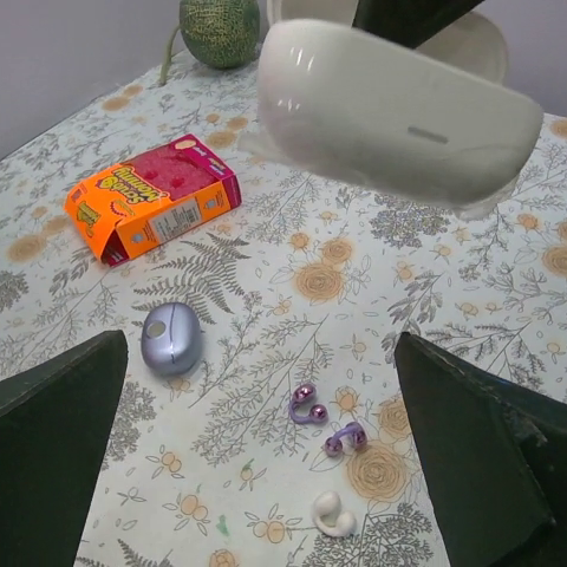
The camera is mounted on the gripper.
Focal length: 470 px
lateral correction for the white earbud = Right: 4.0 cm
